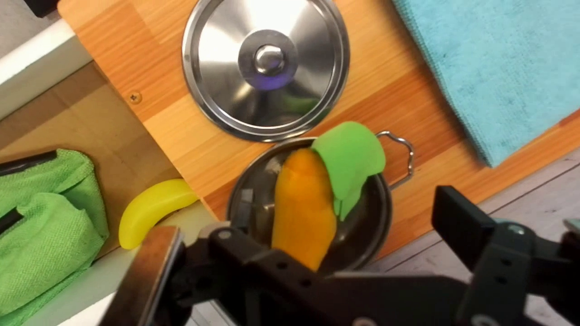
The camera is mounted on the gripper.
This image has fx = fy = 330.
- the point at (297, 103) depth estimate: 8 inches
- distance the point at (506, 242) to the point at (314, 109): 5 inches
- the point at (401, 150) behind the point at (506, 242) (depth): 5 inches
- depth difference (the point at (74, 220) farther than the point at (314, 109)): 2 inches
- the point at (152, 207) behind the point at (209, 195) (depth): 3 inches
